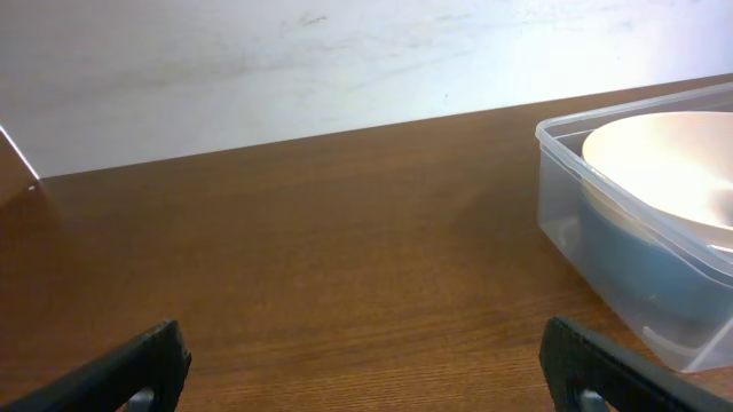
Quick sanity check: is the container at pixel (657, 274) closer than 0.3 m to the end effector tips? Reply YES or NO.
YES
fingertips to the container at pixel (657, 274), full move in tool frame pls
0.170 m right; 0.058 m down; 0.105 m forward
